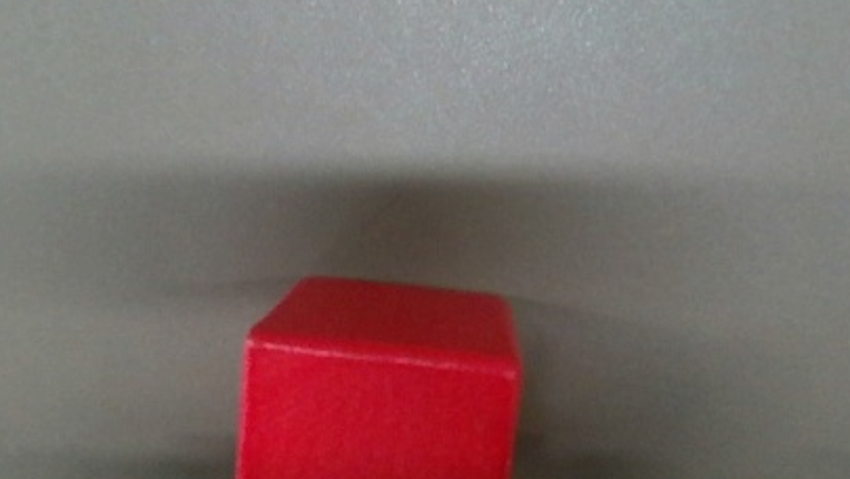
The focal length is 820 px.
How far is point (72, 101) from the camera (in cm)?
18.7
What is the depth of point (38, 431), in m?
0.20
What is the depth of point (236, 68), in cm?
18.4
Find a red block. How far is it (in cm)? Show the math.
Pixel: (380, 385)
Endpoints: (241, 426), (510, 454)
Size in the image = sqrt((510 - 241)^2 + (454 - 426)^2) = 270 px
Physical size: about 4.8 cm
Depth = focal length * physical size / size in the image = 820 * 4.8 / 270 = 14.6 cm
